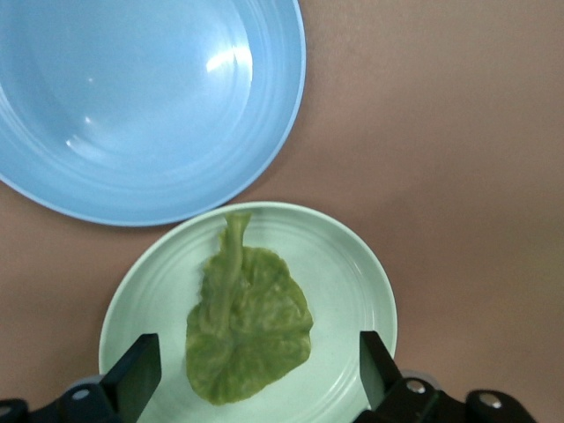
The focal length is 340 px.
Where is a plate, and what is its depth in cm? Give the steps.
Position in the image: (341, 278)
Edge pixels: (107, 312), (396, 312)
Span in pixels = 396 - 107 = 289 px
Actual span: about 18.9 cm
Distance from the camera = focal length * actual span / span in pixels = 340 * 18.9 / 289 = 22.2 cm
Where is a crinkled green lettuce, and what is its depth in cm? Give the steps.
Position in the image: (251, 322)
Edge pixels: (249, 213), (249, 397)
Span in pixels = 397 - 213 = 184 px
Actual span: about 12.7 cm
Distance from the camera = focal length * actual span / span in pixels = 340 * 12.7 / 184 = 23.5 cm
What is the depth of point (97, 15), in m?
0.196
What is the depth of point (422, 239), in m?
0.271
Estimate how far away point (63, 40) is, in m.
0.195
